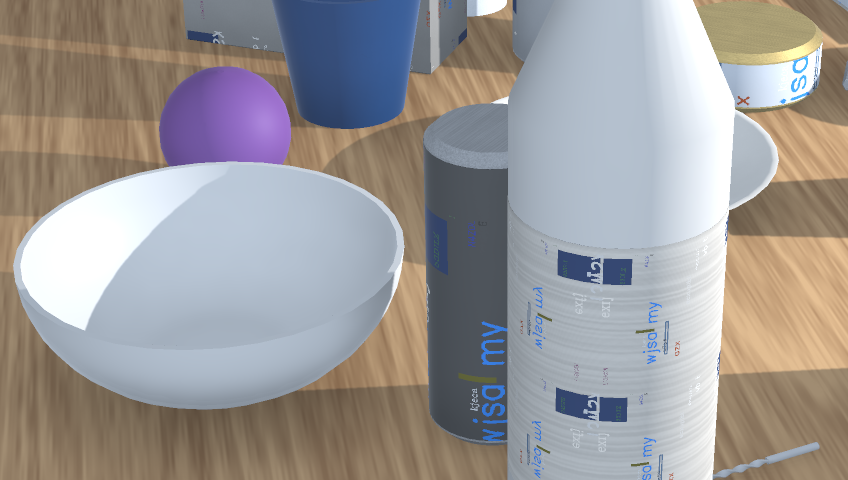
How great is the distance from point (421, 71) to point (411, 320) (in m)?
0.278

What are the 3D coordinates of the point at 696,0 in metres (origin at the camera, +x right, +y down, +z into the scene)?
(0.170, -0.150, 1.244)

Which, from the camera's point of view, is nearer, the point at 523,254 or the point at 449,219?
the point at 523,254

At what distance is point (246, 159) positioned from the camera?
984mm

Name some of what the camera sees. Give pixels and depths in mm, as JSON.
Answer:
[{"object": "bowl", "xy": [210, 280], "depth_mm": 924}, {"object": "ball", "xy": [224, 119], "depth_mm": 978}]

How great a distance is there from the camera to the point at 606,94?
63.6 cm

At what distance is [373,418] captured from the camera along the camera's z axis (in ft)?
2.752

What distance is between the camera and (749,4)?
1.144 metres

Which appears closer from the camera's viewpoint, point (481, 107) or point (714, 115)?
point (714, 115)

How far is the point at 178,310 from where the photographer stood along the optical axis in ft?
2.988

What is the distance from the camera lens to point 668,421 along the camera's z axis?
691 mm

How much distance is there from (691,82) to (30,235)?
34.7 centimetres

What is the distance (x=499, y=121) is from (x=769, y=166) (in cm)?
25.4

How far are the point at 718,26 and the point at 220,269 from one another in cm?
34.8

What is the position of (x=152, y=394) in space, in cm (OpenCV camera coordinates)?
(-11.0, 6.3, 80.7)

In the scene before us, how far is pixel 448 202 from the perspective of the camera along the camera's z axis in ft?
2.520

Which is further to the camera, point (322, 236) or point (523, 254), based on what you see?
point (322, 236)

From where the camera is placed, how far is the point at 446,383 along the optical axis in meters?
0.810
